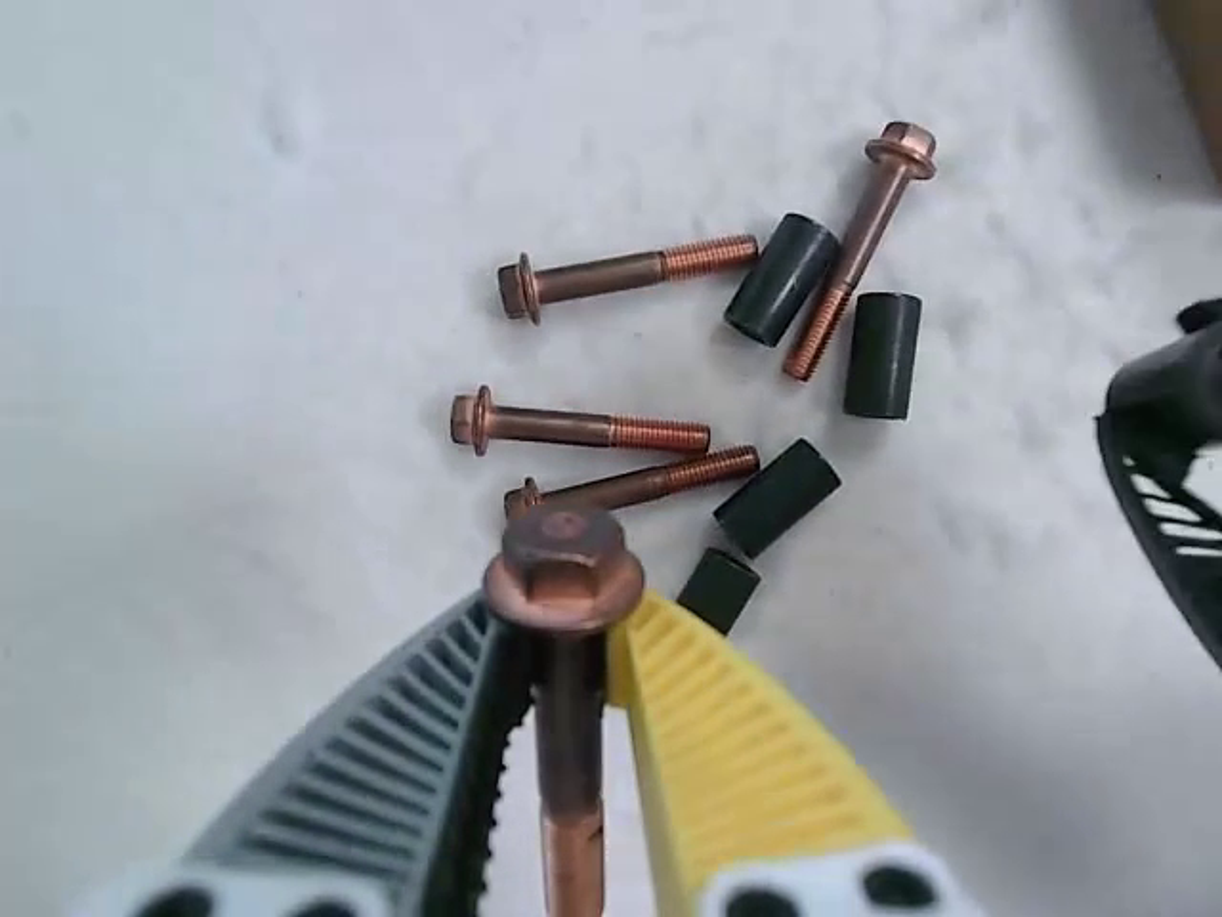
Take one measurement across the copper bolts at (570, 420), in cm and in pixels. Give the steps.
Physical size ≈ 6.9 cm
Endpoints: (451, 420), (680, 420)
Size in pixels = 680 - 451 = 229 px
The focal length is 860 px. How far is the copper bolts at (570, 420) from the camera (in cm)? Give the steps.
Depth = focal length × physical size / size in pixels = 860 × 6.9 / 229 = 25.9 cm
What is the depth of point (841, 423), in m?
0.252
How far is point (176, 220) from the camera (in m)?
0.267
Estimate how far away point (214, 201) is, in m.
0.265
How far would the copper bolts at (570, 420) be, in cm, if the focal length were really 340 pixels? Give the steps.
Depth = focal length × physical size / size in pixels = 340 × 6.9 / 229 = 10.2 cm
